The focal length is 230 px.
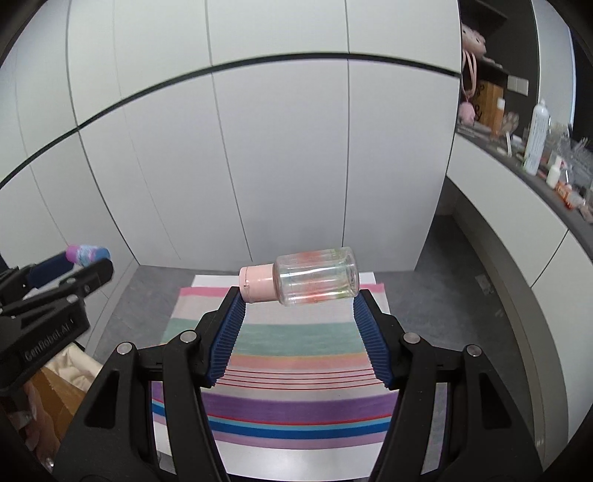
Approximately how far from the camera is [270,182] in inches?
35.12

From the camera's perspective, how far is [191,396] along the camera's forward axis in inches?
1.73

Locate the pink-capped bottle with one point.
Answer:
(86, 254)

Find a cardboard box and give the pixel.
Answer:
[55,400]

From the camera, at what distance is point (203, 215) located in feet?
3.347

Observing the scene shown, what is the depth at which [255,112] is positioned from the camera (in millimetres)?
711

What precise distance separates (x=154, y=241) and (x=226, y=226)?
1.729 ft

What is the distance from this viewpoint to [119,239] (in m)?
1.135

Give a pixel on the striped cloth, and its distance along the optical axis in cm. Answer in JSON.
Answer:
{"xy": [296, 352], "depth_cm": 46.5}

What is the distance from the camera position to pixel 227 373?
424mm

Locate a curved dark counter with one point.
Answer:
(550, 195)

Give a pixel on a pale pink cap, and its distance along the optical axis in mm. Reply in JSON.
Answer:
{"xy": [259, 283], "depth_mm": 112}

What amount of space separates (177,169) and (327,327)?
85.3cm

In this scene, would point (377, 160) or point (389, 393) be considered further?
point (377, 160)

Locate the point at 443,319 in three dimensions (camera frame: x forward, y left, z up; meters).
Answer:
(0.903, -0.725, -0.424)

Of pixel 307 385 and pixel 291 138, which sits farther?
pixel 291 138

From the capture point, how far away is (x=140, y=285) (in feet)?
3.888

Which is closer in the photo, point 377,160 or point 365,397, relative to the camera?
point 365,397

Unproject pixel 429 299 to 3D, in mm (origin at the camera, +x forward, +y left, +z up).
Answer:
(1008, -687, -341)

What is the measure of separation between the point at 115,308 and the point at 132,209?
64.5 centimetres

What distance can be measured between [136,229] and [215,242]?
0.542 metres

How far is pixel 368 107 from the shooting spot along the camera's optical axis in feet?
2.205
